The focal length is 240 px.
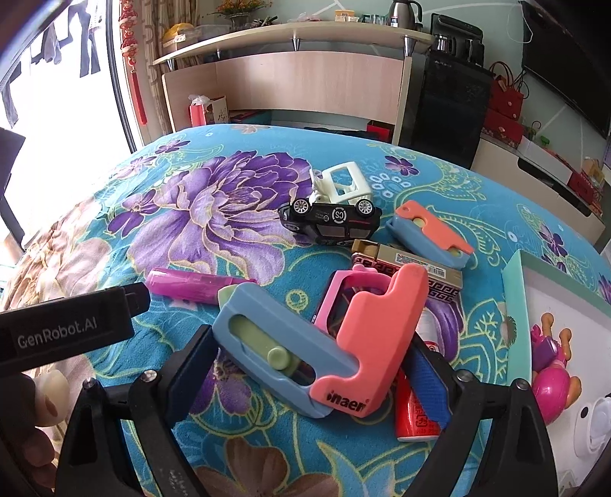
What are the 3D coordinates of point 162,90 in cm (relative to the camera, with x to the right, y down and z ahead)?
(-83.9, -102.3, 90.8)

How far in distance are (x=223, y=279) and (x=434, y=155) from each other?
48.94 inches

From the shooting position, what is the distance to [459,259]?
0.147 meters

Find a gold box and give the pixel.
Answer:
[400,260]

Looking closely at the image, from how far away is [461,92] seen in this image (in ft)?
2.203

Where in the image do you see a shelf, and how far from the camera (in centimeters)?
[306,84], 108.7 centimeters

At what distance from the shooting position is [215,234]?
18.2cm

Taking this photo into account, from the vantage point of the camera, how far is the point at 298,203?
15.7cm

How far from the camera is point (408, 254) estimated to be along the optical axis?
147 mm

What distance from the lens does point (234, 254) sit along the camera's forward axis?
16.8cm

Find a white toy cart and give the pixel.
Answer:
(344, 184)

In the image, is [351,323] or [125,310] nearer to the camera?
[125,310]

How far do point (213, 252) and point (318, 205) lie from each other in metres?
0.086

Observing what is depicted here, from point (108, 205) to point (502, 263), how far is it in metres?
0.444

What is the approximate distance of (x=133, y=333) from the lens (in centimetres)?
6.9

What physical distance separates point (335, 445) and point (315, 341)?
5.8 cm

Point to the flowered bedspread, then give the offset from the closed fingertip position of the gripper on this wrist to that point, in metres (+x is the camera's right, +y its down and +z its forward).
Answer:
(237, 199), offset (-0.066, -0.098, 0.086)

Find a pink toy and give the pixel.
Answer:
(550, 382)

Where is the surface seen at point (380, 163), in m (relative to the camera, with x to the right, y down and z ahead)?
(0.093, -0.122, 0.256)

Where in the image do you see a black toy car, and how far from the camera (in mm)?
(332, 222), 156 mm

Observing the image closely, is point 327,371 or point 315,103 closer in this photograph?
point 327,371

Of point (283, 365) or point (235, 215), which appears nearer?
point (283, 365)

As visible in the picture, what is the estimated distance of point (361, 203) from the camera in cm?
15.6
